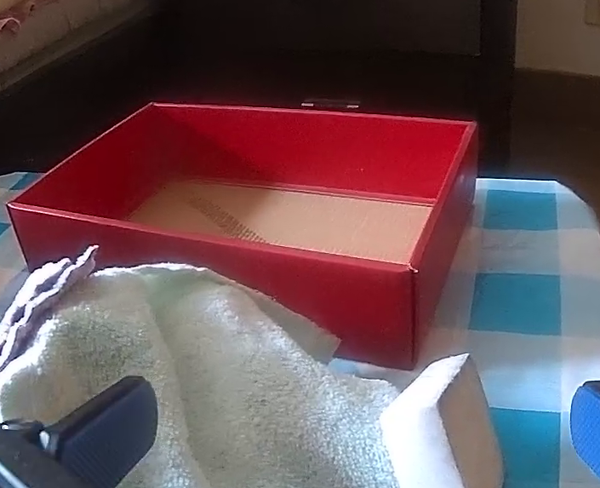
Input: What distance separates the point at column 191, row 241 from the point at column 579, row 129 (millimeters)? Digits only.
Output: 1048
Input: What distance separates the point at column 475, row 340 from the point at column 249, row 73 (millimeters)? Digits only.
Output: 700
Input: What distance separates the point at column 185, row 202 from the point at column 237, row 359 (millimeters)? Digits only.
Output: 312
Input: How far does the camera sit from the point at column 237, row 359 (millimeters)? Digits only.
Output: 227
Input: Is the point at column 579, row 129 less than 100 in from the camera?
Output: yes
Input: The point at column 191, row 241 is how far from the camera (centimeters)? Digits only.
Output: 34.3
